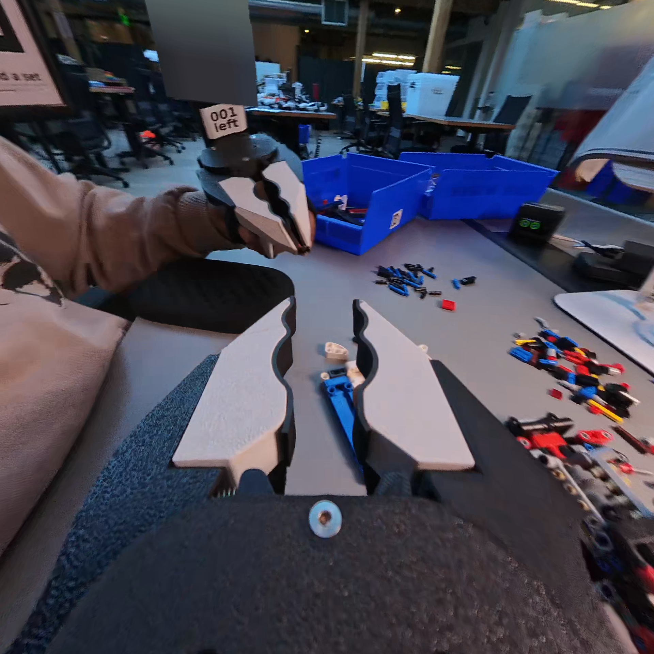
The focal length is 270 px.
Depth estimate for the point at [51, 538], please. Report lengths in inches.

6.2 inches

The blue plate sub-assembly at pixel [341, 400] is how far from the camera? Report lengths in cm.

23.3 centimeters

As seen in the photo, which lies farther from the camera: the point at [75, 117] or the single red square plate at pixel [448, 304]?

The point at [75, 117]

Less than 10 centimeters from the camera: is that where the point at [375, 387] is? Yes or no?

Yes

